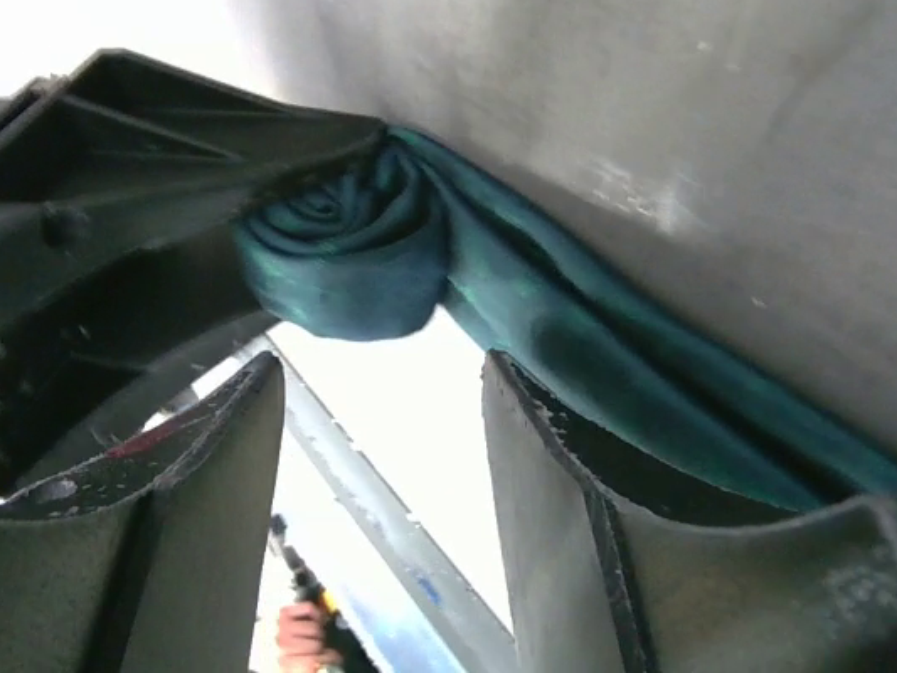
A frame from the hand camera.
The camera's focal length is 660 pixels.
> What's the straight-line gap from fingertip to the teal cloth near (354, 259) (millimeters)? Just the number.
25
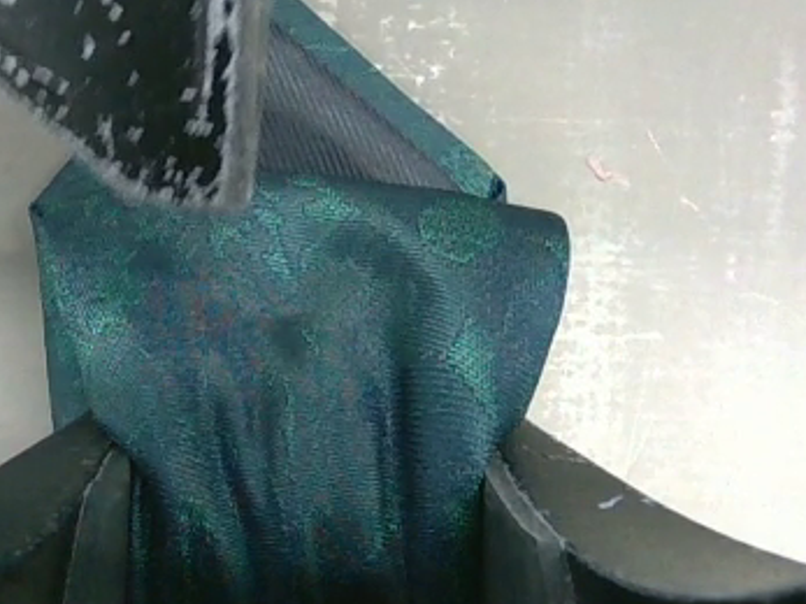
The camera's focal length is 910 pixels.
> What's the straight-line gap from fingertip to the dark teal fabric necktie near (312, 368) (millimeters)? Just the number.
34
